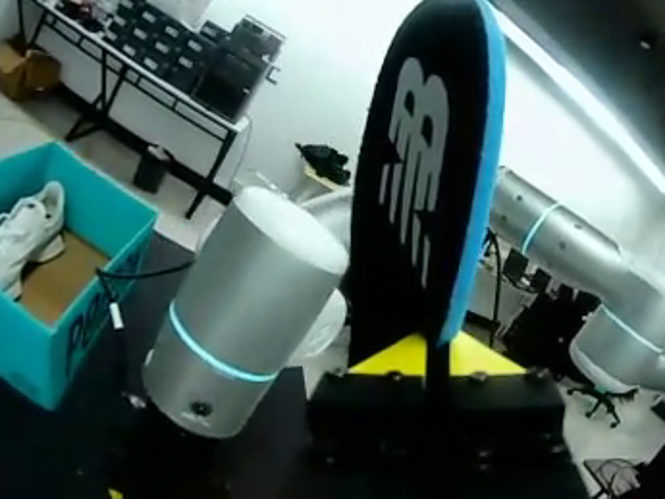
Please compute the straight-line distance between the spot at 617,336 and the spot at 305,95. Answer in meters.
Answer:
Around 3.10m.
What's the depth to the spot at 305,95 (meters)?
Answer:
Around 3.15m.
Estimate the camera's range to the spot at 135,105. Answer in meters.
Answer:
Around 3.14m.
Please report the distance between the lens and the spot at 101,56. Answer in meters.
Answer:
Around 2.99m.
